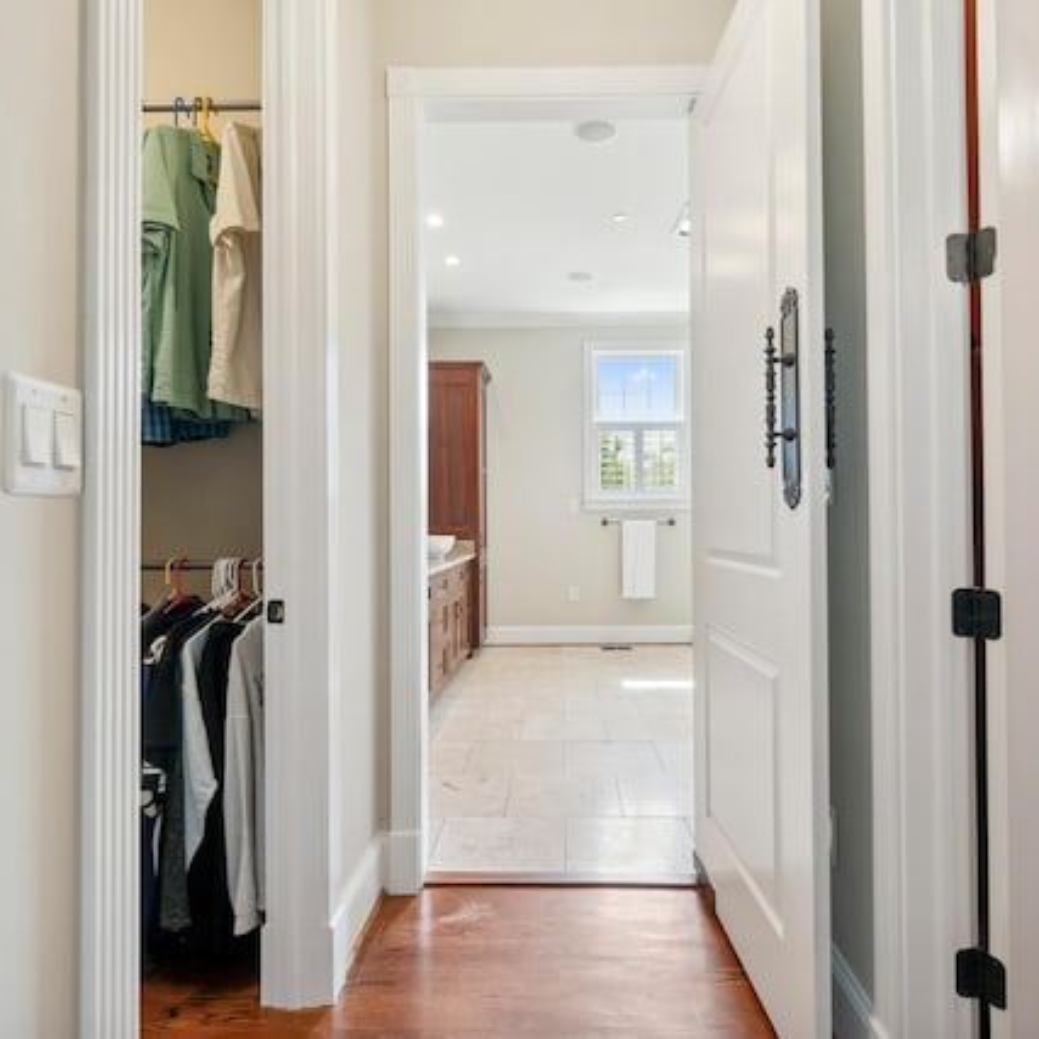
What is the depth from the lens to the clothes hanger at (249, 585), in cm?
189.1
